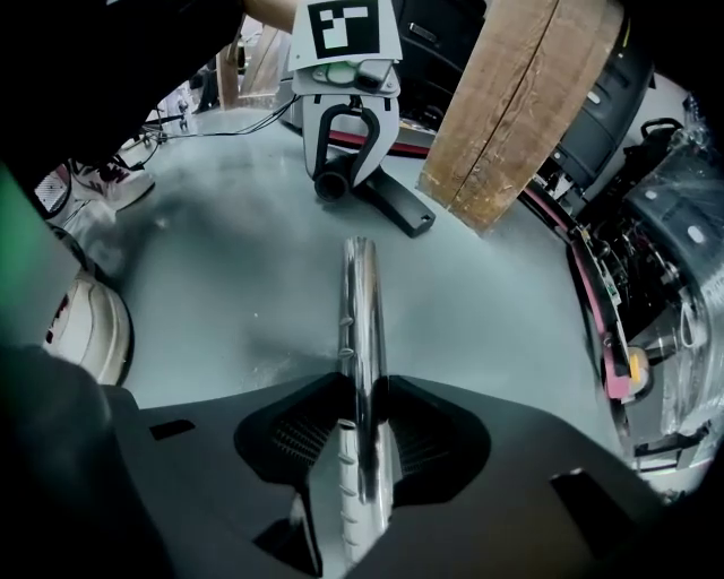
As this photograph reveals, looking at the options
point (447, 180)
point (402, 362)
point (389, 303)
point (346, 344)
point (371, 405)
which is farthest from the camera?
point (447, 180)

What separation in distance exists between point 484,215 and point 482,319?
17.0cm

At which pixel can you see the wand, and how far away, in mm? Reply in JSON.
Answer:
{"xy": [360, 305], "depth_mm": 120}

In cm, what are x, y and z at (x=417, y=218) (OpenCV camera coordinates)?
(6.8, -9.1, 19.9)

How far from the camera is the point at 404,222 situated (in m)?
0.201

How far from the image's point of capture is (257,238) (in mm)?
167

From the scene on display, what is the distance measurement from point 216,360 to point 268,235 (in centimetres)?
13.5

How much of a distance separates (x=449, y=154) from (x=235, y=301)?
340mm

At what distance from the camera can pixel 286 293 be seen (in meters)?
0.145

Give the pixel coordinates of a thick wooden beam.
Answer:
(508, 101)

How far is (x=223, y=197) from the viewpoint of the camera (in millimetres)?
190

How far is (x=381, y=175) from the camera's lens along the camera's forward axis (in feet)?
0.695

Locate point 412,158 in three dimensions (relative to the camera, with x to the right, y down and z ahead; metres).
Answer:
(0.125, -0.344, 0.367)

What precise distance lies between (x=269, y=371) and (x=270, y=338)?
1.01 inches

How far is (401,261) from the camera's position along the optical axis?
0.188 m

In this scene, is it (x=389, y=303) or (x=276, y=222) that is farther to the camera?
(x=276, y=222)

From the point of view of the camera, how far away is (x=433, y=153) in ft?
0.725

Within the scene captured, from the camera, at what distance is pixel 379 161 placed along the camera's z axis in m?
0.169

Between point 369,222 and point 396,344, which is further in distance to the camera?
point 369,222
